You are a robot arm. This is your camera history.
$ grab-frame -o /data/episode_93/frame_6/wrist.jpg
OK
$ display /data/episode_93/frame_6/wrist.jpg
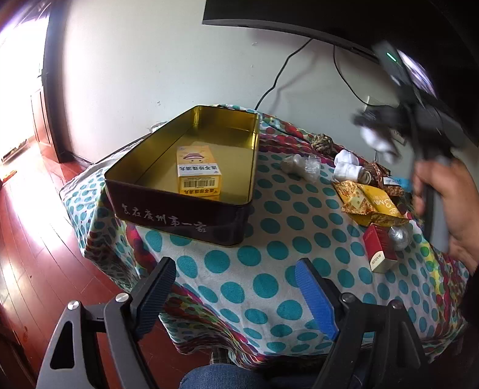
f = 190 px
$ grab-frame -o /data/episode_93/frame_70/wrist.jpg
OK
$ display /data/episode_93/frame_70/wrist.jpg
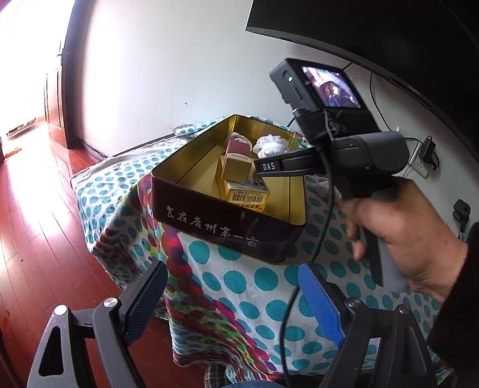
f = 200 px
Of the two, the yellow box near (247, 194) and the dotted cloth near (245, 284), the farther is the yellow box.
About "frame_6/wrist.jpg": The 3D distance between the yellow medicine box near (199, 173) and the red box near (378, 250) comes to 240 millimetres.
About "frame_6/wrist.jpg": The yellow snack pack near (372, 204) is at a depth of 241 millimetres.
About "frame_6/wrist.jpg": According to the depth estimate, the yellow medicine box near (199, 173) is 210 millimetres from the camera.
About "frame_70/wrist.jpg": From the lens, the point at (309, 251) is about 214 millimetres away.
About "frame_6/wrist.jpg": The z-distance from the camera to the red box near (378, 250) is 178 millimetres.
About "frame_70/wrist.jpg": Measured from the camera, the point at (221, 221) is 171 millimetres away.
